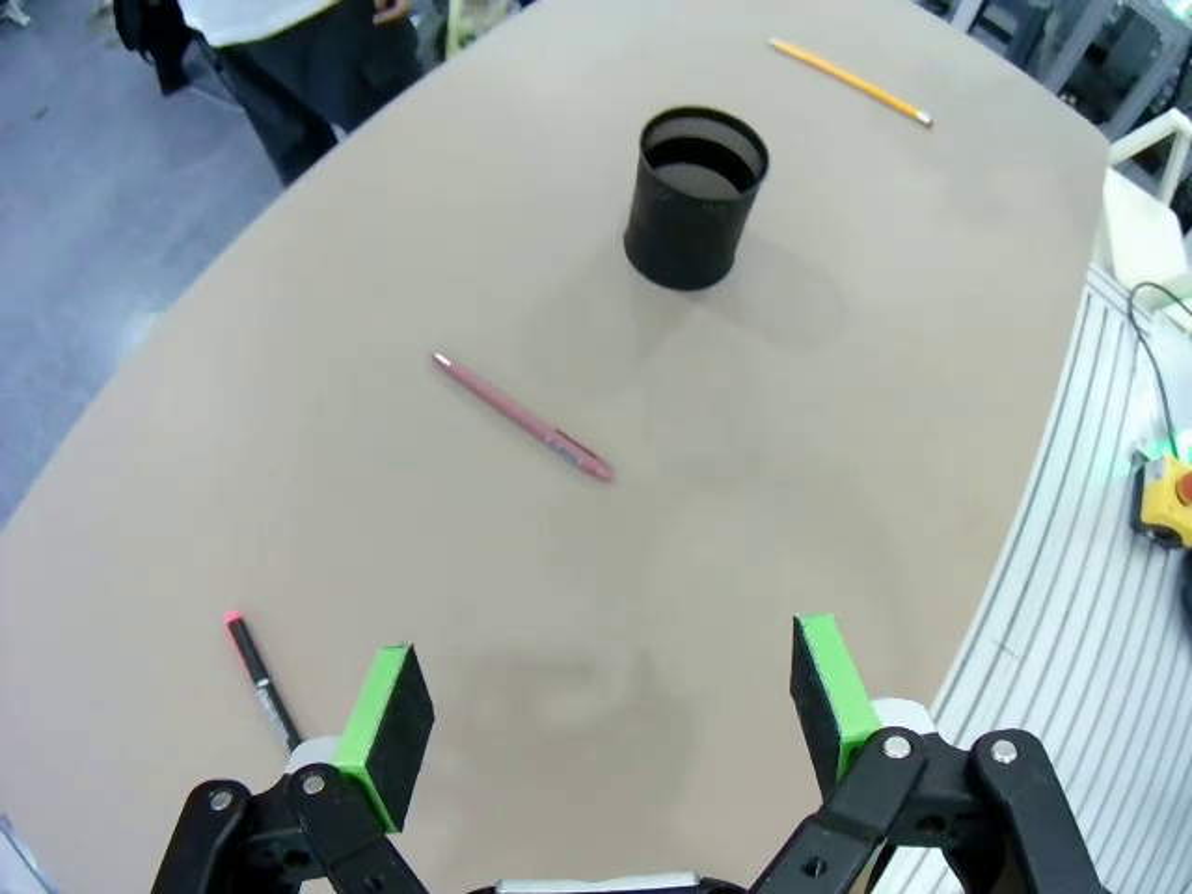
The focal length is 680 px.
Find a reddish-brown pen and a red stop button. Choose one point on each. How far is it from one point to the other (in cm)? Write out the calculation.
Reddish-brown pen: pixel (524, 419), depth ≈ 42.4 cm
Red stop button: pixel (1168, 500), depth ≈ 52.6 cm
Offset in the image plane ≈ 64.3 cm
Depth offset = 52.6 - 42.4 = 10.2 cm
Total distance = sqrt(offset in the image plane^2 + depth offset^2) = sqrt(64.3^2 + 10.2^2) = 65.1 cm
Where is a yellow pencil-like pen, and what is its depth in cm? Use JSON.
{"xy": [852, 79], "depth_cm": 56.1}
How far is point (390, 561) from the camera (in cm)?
39.3
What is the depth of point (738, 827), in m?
0.353
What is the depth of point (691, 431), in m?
0.432
